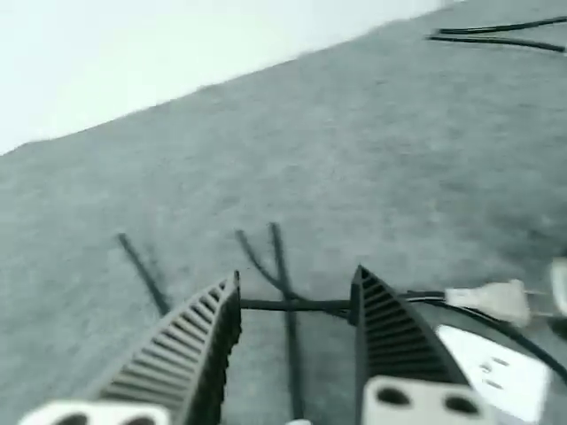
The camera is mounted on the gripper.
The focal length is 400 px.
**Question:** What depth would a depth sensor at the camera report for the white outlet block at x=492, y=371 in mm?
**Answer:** 186 mm

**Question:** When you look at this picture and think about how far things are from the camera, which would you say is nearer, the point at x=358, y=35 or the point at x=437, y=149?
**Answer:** the point at x=437, y=149

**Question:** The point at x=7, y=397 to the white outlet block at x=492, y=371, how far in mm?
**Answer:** 266 mm

